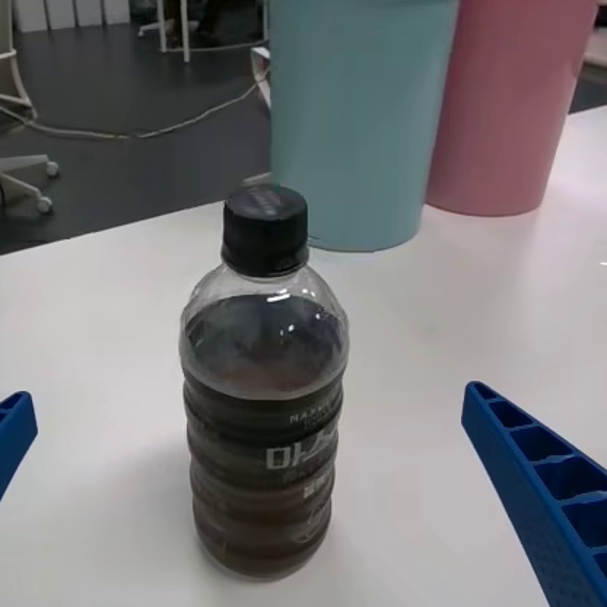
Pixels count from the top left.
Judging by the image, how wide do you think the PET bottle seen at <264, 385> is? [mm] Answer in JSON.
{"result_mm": 61}

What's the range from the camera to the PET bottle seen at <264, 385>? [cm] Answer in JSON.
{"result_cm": 20.5}

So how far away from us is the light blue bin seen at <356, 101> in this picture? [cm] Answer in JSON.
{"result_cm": 44.9}

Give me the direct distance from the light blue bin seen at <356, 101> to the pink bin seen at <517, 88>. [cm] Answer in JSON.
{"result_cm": 17.1}

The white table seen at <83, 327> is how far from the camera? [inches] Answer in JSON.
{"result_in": 17.0}

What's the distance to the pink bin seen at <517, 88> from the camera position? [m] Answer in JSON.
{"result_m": 0.512}

